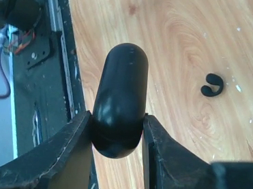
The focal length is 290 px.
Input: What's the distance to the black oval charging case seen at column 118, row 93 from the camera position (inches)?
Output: 5.2 in
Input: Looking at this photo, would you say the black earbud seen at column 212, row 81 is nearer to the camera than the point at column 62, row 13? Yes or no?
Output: yes
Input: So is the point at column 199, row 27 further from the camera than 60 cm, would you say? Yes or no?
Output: no
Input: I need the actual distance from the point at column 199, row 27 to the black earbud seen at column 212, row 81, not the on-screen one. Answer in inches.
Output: 3.1 in
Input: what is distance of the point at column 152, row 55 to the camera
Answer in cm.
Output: 39.1 cm
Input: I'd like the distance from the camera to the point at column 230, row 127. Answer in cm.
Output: 31.4 cm
